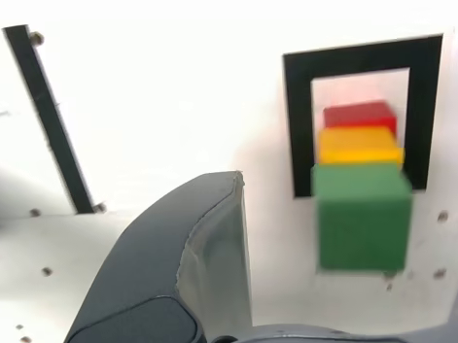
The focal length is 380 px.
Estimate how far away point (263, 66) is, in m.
0.25
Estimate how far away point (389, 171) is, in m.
0.18
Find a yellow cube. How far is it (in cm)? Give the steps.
Position in the image: (369, 144)
Endpoints: (318, 144), (398, 145)
Span in the image = √((398 − 318)² + (145 − 144)²) = 80 px
Actual span ≈ 4.1 cm
Depth = focal length × actual span / span in the image = 380 × 4.1 / 80 = 19.5 cm
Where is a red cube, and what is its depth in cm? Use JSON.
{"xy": [375, 113], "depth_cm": 23.0}
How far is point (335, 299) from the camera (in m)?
0.34
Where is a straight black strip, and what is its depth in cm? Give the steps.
Position in the image: (17, 34)
Endpoints: (14, 26), (84, 213)
Span in the image = √((84 − 14)² + (213 − 26)²) = 200 px
Actual span ≈ 14.8 cm
Depth = focal length × actual span / span in the image = 380 × 14.8 / 200 = 28.1 cm
